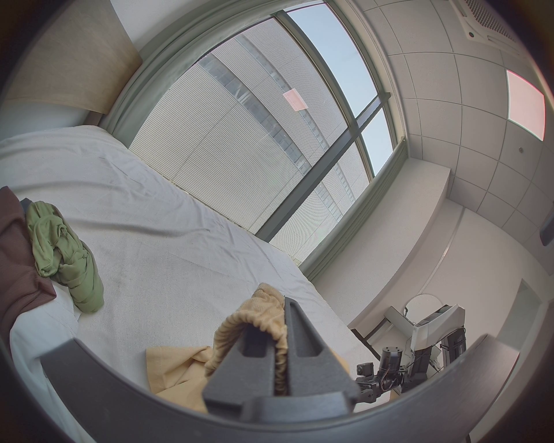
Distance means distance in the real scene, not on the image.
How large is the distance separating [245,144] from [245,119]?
0.206 m

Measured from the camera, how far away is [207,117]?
88.6 cm

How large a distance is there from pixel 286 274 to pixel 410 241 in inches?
66.69

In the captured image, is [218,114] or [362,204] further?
[362,204]

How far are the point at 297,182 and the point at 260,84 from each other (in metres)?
0.967

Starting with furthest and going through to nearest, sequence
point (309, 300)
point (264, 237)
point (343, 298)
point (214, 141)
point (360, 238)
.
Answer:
1. point (360, 238)
2. point (343, 298)
3. point (264, 237)
4. point (214, 141)
5. point (309, 300)

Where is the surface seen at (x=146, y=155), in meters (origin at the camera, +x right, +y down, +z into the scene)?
(-0.904, -0.467, 0.775)

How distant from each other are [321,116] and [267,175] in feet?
2.744

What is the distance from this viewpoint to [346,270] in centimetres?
183.3

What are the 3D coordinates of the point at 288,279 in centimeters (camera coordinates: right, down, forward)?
(8.5, 38.4, 96.7)

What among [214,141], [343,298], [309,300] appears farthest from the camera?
[343,298]

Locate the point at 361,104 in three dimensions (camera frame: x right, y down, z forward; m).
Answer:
(1.072, -1.475, 1.412)

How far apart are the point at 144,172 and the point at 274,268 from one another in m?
0.959

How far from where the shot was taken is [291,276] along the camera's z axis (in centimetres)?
106.1

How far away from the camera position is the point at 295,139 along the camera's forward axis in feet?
4.230

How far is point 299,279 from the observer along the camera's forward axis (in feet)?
3.794

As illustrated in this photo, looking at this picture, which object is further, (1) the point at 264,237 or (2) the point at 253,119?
(1) the point at 264,237

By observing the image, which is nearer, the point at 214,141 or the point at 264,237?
the point at 214,141

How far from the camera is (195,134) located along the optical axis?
35.42 inches

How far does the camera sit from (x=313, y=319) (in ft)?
2.228

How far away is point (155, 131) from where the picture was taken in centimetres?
74.8

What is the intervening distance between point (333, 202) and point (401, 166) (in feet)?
5.076

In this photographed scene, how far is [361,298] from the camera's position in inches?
61.11
